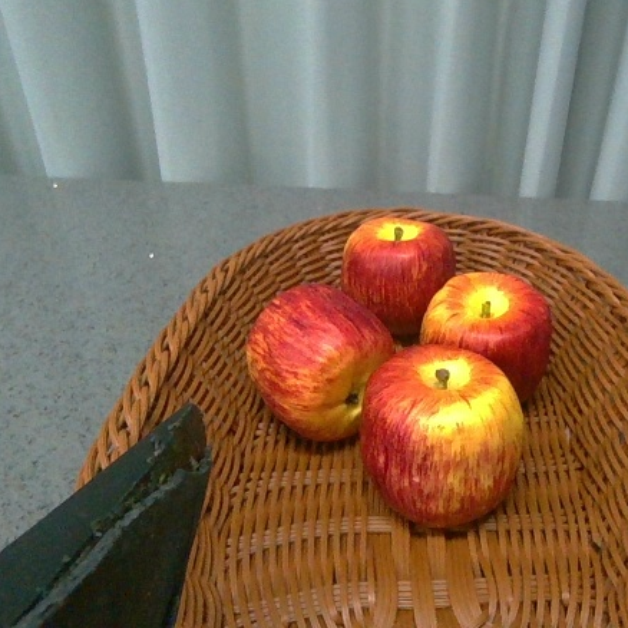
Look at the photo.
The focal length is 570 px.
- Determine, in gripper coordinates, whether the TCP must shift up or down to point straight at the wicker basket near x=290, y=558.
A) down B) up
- A
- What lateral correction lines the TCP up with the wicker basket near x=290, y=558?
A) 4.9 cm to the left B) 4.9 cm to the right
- A
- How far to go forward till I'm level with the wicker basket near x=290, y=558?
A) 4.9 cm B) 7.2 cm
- B
